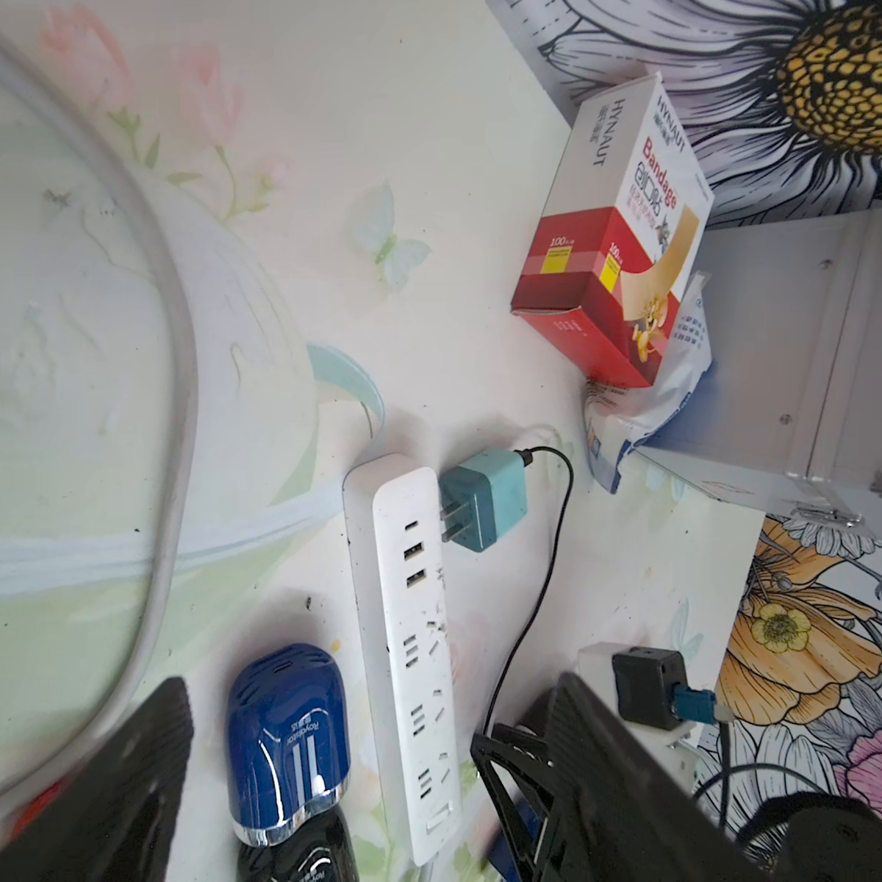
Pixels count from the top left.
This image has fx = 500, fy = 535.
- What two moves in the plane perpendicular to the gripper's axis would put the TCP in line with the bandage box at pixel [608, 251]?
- Right: 12.4 centimeters and up: 4.7 centimeters.
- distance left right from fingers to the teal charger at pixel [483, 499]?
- Right: 5.8 centimeters.
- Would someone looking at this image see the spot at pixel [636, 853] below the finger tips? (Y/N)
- Y.
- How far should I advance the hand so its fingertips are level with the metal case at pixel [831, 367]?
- 21.1 centimeters.
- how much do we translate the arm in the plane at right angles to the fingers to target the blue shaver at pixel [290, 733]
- Left: 3.5 centimeters and down: 11.0 centimeters.
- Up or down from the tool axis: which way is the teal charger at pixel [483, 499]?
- Down.
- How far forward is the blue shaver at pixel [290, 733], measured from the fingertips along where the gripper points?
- 6.7 centimeters.
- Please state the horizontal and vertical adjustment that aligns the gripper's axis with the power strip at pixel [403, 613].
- Right: 1.4 centimeters and down: 9.7 centimeters.
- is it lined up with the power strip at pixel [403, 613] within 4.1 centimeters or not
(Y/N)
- N.
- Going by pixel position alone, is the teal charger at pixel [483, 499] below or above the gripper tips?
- Above.
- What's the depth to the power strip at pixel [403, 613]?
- 24.2 centimeters.
